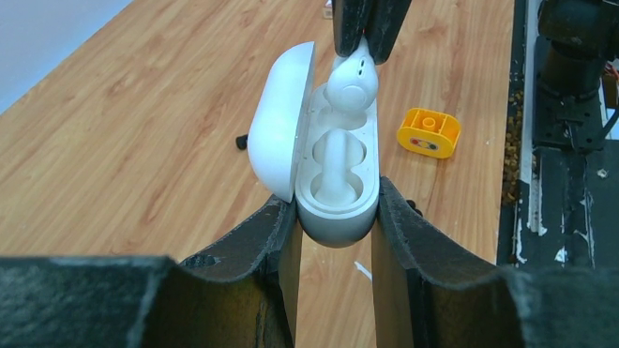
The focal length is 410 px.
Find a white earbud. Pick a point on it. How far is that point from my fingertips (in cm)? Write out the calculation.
Where the fingertips would meet: at (339, 183), depth ≈ 14.9 cm
White earbud: at (351, 89), depth ≈ 12.1 cm
Forward = object depth - fingertip depth = 12.1 - 14.9 = -2.8 cm
Right of the fingertips ≈ 0.4 cm
Down from the fingertips ≈ -3.1 cm
Straight-line distance = sqrt(forward^2 + right^2 + down^2) = sqrt((-2.8)^2 + 0.4^2 + (-3.1)^2) = 4.2 cm
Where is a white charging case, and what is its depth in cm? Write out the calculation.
Position in the image: (311, 145)
Edge pixels: (263, 89), (377, 203)
Apparent size = sqrt((377 - 263)^2 + (203 - 89)^2) = 161 px
True size ≈ 4.6 cm
Distance from the camera = focal length * true size / apparent size = 410 * 4.6 / 161 = 11.7 cm
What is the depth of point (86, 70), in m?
0.647
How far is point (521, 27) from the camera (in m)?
0.602
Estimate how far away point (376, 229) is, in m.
0.118
